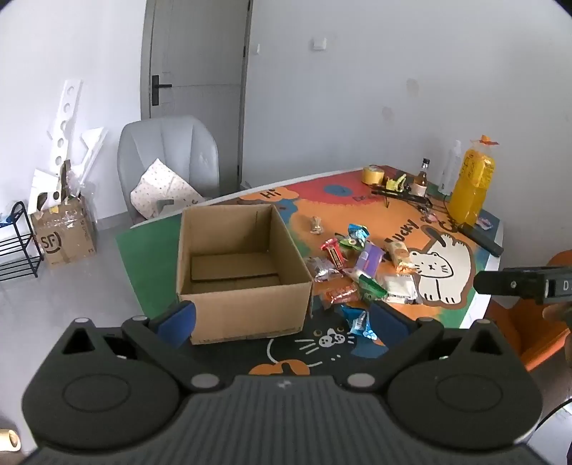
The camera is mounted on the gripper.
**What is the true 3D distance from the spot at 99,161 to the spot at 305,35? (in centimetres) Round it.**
165 centimetres

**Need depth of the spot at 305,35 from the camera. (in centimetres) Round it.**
134 centimetres

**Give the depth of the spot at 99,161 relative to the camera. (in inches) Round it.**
60 inches

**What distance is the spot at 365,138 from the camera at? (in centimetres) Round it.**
132 centimetres

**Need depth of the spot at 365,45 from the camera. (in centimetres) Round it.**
109 centimetres

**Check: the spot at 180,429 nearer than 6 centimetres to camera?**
yes

